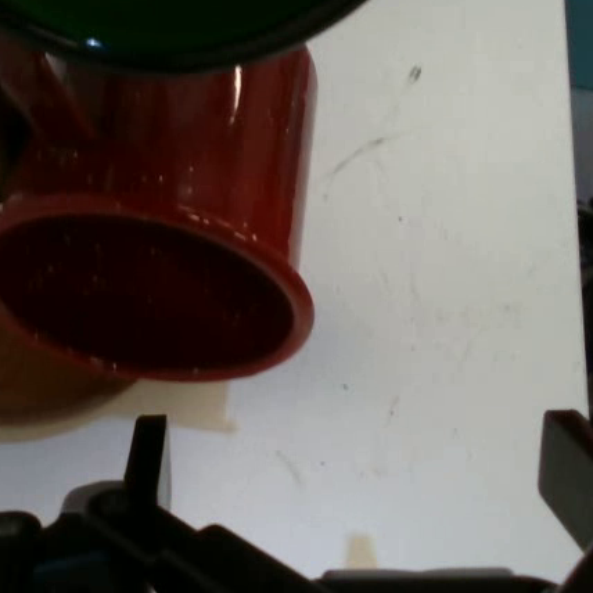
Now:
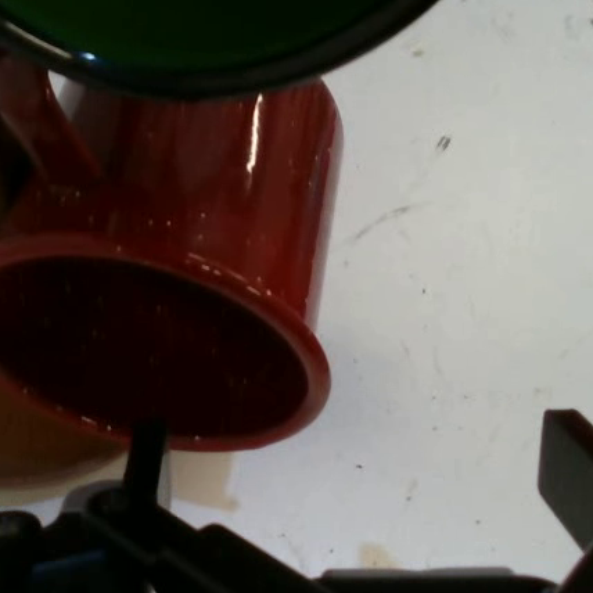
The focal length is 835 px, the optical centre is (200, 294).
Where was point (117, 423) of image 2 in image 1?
[121, 361]
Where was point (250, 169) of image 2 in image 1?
[232, 122]
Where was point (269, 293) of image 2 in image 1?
[254, 237]
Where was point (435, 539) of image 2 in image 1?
[416, 448]
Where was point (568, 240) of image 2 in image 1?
[535, 164]
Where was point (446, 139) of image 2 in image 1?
[417, 69]
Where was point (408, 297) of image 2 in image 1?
[385, 227]
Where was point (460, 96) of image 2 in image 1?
[430, 28]
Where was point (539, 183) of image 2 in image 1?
[507, 111]
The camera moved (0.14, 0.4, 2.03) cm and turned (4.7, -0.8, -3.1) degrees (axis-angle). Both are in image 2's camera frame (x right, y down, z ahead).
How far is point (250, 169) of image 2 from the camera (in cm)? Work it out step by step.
Match in image 1: (232, 122)
Lens distortion: small
Corrected for the turn = (232, 122) rotated by (-4.7, 0.8, 3.1) degrees = (250, 195)
Parallax in y = 195 - 169 = 26 px
Pixels from centre = 195 - 294 = -99 px
Depth = (focal length * move down - pixels from centre * move ahead) / parallax = (835 * 0.4 - (-99) * 2.03) / 26 = (334 - (-200.97)) / 26 = 534.97 / 26 = 20.6 cm
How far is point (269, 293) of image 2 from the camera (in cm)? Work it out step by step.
Match in image 1: (254, 237)
Lens distortion: small
Corrected for the turn = (254, 237) rotated by (-4.7, 0.8, 3.1) degrees = (267, 309)
Parallax in y = 309 - 293 = 16 px
Pixels from centre = 309 - 294 = 15 px
Depth = (focal length * move down - pixels from centre * move ahead) / parallax = (835 * 0.4 - 15 * 2.03) / 16 = (334 - 30.45) / 16 = 303.55 / 16 = 19.0 cm
